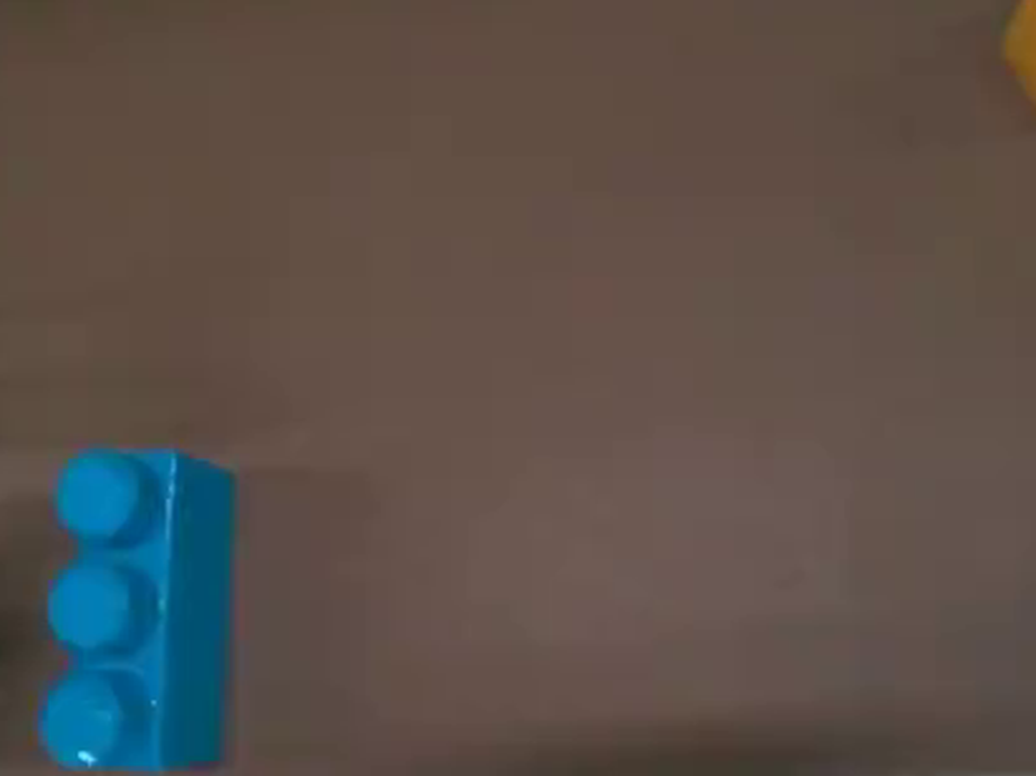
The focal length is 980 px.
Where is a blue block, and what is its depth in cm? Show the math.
Location: (142, 605)
Edge pixels: (130, 768), (150, 451)
Apparent span = √((150 − 130)² + (768 − 451)²) = 318 px
Actual span ≈ 9.2 cm
Depth = focal length × actual span ÷ apparent span = 980 × 9.2 ÷ 318 = 28.4 cm
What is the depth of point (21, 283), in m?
0.352
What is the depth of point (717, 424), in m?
0.296
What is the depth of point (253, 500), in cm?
32.3
